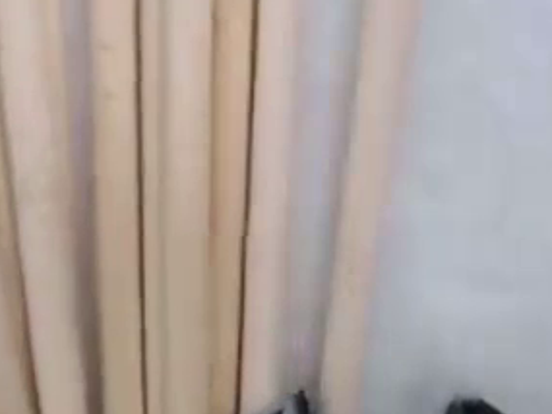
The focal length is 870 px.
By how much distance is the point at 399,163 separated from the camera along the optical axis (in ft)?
0.393

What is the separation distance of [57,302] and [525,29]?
0.073 meters

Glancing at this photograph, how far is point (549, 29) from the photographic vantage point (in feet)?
0.373

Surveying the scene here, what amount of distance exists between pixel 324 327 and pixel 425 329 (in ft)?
0.048

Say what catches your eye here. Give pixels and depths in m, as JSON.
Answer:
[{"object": "wooden chopsticks", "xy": [130, 190], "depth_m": 0.121}]

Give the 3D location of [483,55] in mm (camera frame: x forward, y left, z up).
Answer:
(116, -27, 20)

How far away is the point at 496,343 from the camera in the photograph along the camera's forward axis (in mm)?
122

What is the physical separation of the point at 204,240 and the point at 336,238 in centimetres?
1.8

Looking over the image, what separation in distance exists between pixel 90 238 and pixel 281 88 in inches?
1.33

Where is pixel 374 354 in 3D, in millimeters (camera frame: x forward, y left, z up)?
(126, -14, -22)

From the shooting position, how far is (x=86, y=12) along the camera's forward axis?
0.404ft

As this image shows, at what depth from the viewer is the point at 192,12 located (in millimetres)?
116

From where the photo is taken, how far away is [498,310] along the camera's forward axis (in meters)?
0.121

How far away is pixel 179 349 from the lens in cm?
12.1

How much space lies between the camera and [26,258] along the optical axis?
122mm
